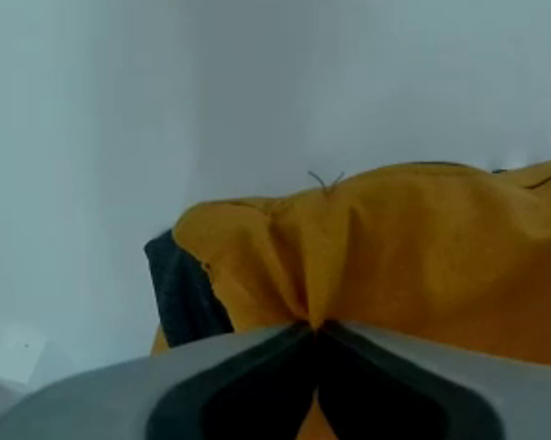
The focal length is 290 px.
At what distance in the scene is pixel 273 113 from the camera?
239mm

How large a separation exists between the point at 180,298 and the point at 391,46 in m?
0.294

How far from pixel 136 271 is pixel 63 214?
0.112m

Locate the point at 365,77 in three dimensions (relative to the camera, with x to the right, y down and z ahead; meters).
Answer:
(0.075, -0.122, 0.218)

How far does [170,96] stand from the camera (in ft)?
0.745

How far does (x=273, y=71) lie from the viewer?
8.50 inches

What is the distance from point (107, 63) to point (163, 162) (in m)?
0.101

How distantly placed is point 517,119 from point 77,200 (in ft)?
1.614

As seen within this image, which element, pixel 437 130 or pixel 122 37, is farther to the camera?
pixel 437 130

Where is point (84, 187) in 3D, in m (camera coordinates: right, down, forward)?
(-0.201, -0.030, 0.280)

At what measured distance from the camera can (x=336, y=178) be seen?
282 millimetres

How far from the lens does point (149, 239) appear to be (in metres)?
0.324

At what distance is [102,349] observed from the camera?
1.647 feet

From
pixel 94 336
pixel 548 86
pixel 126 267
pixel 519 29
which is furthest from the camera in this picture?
pixel 94 336

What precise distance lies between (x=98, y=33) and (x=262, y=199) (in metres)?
0.209

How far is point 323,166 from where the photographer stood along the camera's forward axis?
274 mm

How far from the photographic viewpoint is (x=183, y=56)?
20.6 centimetres

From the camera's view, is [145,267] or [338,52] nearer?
[338,52]

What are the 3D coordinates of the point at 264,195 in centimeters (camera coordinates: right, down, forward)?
(-1.2, -2.5, 29.2)

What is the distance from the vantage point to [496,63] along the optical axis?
20.2cm

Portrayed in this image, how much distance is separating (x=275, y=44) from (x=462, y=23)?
166mm

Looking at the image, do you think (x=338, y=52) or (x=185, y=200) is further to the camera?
(x=185, y=200)

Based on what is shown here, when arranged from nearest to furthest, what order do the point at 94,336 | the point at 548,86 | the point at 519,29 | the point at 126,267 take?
1. the point at 519,29
2. the point at 548,86
3. the point at 126,267
4. the point at 94,336
